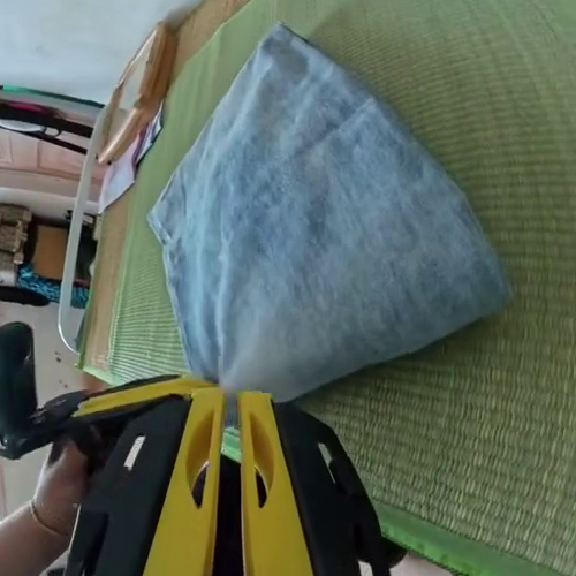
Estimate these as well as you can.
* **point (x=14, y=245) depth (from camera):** 243 centimetres
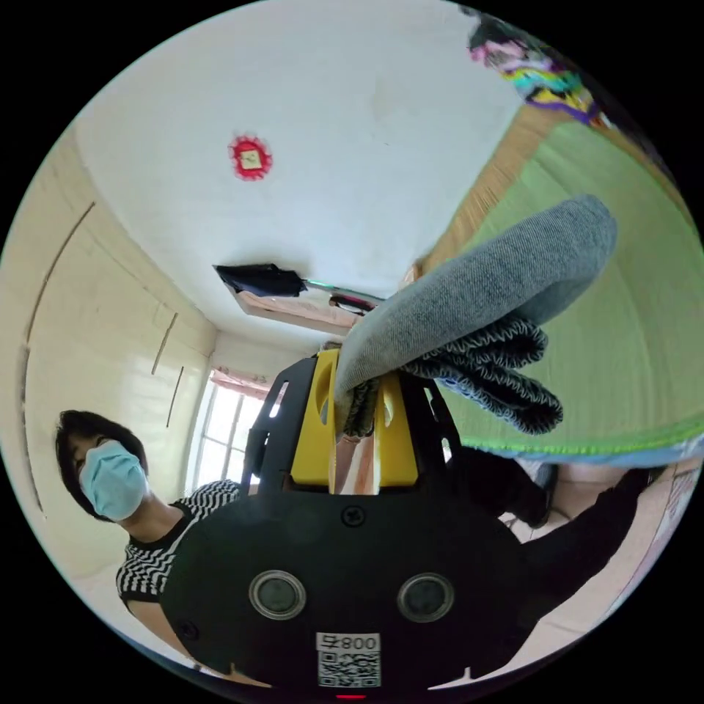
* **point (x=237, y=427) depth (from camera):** 477 centimetres
